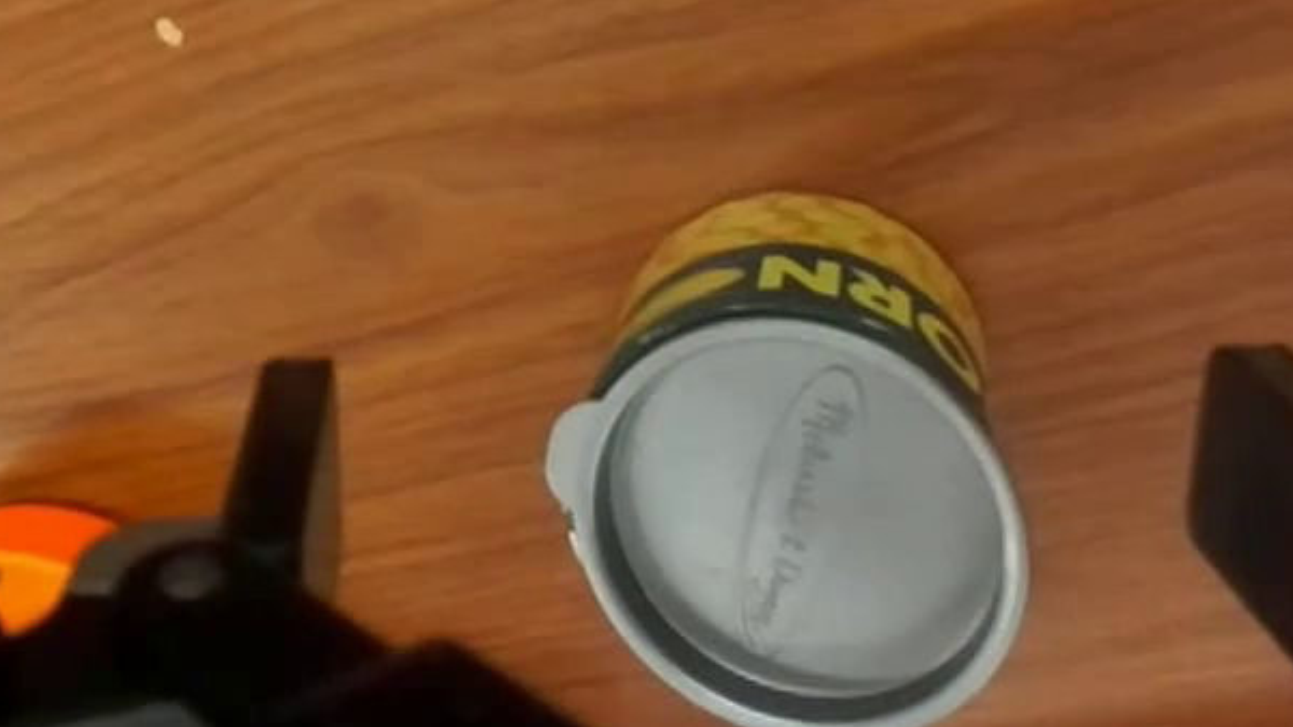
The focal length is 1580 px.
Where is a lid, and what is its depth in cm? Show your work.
Pixel: (774, 473)
Endpoints: (667, 344), (933, 716)
Size in pixels = √((933 − 667)² + (716 − 344)²) = 457 px
Physical size ≈ 6.3 cm
Depth = focal length × physical size / size in pixels = 1580 × 6.3 / 457 = 21.8 cm
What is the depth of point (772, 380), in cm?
22.3
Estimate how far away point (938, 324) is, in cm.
23.4
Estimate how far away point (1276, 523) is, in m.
0.148
